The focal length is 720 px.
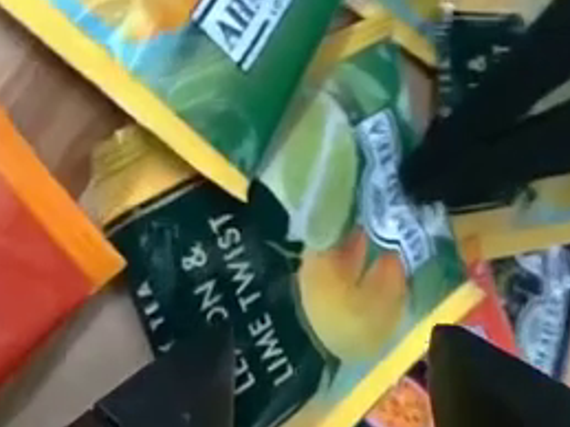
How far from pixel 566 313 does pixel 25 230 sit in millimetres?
153

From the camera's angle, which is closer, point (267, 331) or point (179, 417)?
point (179, 417)

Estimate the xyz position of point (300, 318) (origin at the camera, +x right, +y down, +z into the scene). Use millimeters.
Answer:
(3, 18, 119)

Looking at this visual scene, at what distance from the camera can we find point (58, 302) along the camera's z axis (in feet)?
0.288

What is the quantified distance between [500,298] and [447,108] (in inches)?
1.92

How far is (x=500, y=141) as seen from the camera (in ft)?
0.427

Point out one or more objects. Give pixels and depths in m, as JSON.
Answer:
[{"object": "lemon sachet", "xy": [333, 252], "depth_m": 0.125}]

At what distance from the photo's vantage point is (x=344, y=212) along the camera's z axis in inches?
5.00

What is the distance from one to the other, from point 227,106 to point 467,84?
0.058m

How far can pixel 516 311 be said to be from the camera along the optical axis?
0.169 metres

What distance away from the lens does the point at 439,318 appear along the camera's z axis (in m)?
0.142

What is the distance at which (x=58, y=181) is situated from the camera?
0.092 metres

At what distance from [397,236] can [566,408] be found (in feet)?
0.207

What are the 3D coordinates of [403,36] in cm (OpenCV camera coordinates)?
(2.3, -3.4, 14.0)

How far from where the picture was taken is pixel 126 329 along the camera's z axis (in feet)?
0.322

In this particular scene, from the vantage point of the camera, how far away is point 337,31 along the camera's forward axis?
5.00 inches

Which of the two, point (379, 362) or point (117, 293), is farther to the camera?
point (379, 362)

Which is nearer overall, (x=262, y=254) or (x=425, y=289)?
(x=262, y=254)
